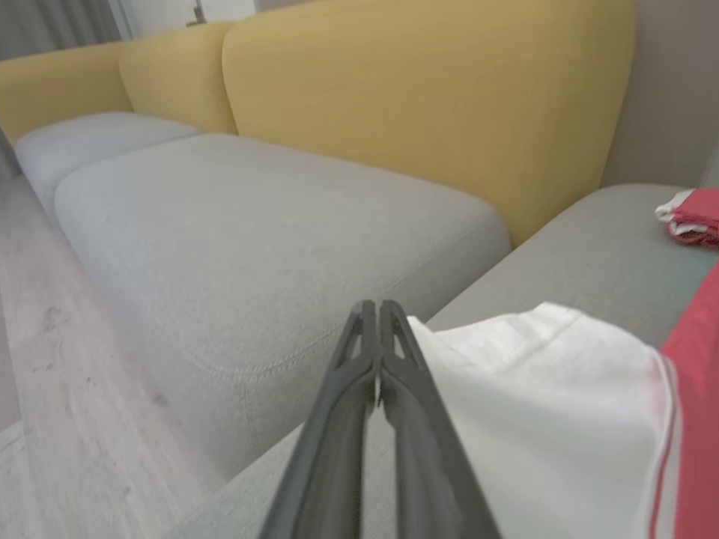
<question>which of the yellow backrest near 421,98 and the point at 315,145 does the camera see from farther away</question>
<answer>the point at 315,145</answer>
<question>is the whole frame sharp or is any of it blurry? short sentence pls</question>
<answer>The sofa is fairly sharp, but the near parts of the gripper are blurry.</answer>
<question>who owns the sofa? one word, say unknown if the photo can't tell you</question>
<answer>Unknown</answer>
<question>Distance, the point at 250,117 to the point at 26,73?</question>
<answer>145 centimetres</answer>
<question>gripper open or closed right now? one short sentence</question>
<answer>The gripper looks closed, with its fingertips almost touching.</answer>
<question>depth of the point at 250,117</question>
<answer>121 centimetres</answer>
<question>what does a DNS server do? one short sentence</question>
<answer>It translates domain names into IP addresses.</answer>
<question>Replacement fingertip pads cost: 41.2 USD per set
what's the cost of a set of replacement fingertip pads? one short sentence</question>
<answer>A set of replacement fingertip pads costs 41.2 USD.</answer>
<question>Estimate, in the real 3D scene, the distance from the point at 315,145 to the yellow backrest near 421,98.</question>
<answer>39 centimetres</answer>
